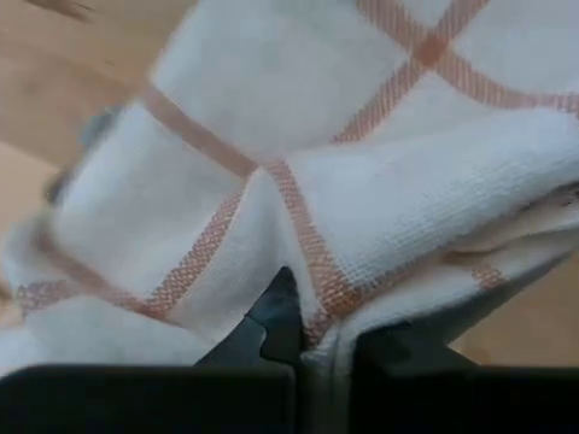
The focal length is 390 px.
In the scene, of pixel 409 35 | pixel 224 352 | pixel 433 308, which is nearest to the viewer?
pixel 224 352

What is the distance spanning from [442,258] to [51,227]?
139 millimetres

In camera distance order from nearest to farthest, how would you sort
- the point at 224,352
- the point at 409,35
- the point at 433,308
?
1. the point at 224,352
2. the point at 433,308
3. the point at 409,35

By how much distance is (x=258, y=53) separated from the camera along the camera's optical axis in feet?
0.502

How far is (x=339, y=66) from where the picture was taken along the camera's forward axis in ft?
0.494

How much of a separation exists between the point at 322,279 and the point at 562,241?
2.45 inches

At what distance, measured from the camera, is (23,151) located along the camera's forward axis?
15.6 cm

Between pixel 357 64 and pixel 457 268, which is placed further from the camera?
pixel 357 64

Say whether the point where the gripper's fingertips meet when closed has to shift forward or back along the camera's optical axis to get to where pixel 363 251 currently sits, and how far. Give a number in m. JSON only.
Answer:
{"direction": "back", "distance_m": 0.022}

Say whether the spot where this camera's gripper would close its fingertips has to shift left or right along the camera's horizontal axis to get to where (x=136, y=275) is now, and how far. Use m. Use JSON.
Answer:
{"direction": "left", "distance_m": 0.063}

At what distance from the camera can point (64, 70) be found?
16.3cm

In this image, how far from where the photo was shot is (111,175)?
5.76 inches

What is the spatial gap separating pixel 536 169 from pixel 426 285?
1.36 inches

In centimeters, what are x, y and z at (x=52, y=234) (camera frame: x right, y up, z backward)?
(-9.1, -0.7, -14.7)

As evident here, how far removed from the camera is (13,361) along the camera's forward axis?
129 mm

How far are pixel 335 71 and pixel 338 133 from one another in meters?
0.026

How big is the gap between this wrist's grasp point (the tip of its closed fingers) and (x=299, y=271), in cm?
1.8

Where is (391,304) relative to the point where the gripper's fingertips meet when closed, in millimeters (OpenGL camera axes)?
(14, 1, 28)

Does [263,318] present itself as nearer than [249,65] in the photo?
Yes

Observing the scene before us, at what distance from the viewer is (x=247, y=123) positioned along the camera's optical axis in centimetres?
15.0

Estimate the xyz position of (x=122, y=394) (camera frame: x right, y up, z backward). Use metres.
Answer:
(-0.015, -0.016, -0.033)

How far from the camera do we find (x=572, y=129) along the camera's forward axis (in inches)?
3.48

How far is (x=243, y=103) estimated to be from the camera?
5.96 inches

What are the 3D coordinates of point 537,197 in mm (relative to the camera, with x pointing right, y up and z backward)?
(58, 5, -93)

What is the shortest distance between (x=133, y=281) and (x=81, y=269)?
0.073 ft

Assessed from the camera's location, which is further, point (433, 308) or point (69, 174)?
point (69, 174)
